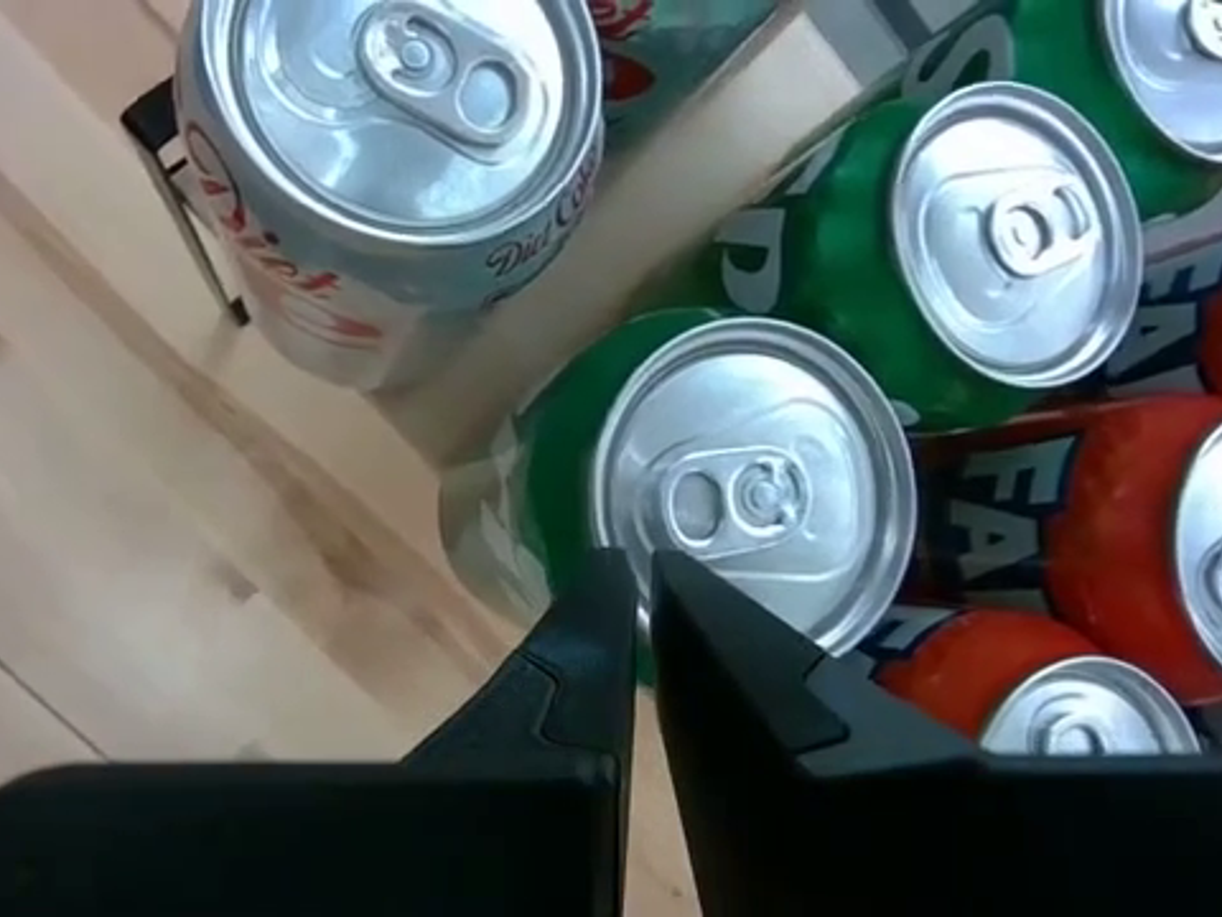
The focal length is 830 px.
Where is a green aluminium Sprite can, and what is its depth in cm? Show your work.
Position in the image: (938, 245)
Edges: (816, 150), (1022, 409)
Size in pixels = √((1022 - 816)² + (409 - 150)²) = 331 px
Physical size ≈ 6.0 cm
Depth = focal length · physical size / size in pixels = 830 · 6.0 / 331 = 15.0 cm
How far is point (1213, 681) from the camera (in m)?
0.154
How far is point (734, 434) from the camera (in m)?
0.125
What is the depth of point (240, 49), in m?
0.108
